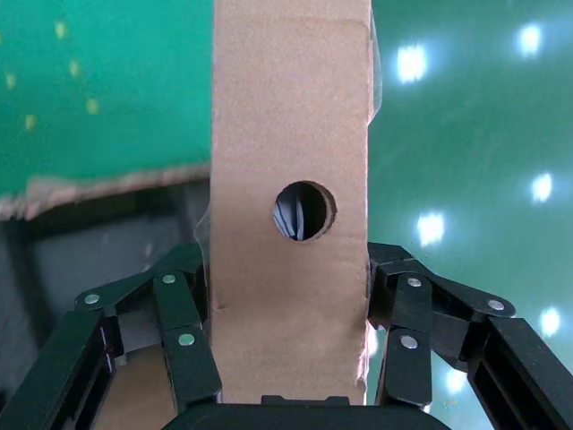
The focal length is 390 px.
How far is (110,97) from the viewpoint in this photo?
1.722ft

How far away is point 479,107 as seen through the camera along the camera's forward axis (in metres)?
0.669

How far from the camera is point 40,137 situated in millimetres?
487

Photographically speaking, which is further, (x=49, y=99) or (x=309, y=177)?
(x=49, y=99)

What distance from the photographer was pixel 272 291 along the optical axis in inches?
4.79

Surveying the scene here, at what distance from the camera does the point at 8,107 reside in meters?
0.472

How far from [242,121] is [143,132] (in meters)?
0.469

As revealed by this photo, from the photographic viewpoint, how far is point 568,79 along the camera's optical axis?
0.675m

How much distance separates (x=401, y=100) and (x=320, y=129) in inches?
23.29

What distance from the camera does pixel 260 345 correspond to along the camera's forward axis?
4.77 inches

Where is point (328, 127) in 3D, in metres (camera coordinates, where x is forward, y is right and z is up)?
(0.124, 0.013, 0.027)

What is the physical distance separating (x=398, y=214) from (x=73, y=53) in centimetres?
53.9

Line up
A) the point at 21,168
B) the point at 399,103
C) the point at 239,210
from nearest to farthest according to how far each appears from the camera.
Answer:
1. the point at 239,210
2. the point at 21,168
3. the point at 399,103

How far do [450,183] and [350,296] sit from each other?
604mm

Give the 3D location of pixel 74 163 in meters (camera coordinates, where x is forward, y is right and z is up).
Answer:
(0.501, -0.282, 0.069)

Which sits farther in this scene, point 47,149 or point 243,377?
point 47,149

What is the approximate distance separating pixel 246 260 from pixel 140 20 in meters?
0.540

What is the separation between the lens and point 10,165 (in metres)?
0.471

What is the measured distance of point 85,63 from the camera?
20.09 inches

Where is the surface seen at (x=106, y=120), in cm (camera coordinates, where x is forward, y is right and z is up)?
(52.3, -24.7, 13.0)

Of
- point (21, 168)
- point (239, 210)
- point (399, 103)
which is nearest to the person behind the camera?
point (239, 210)

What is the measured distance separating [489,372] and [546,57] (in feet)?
2.454

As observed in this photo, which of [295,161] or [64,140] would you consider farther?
[64,140]
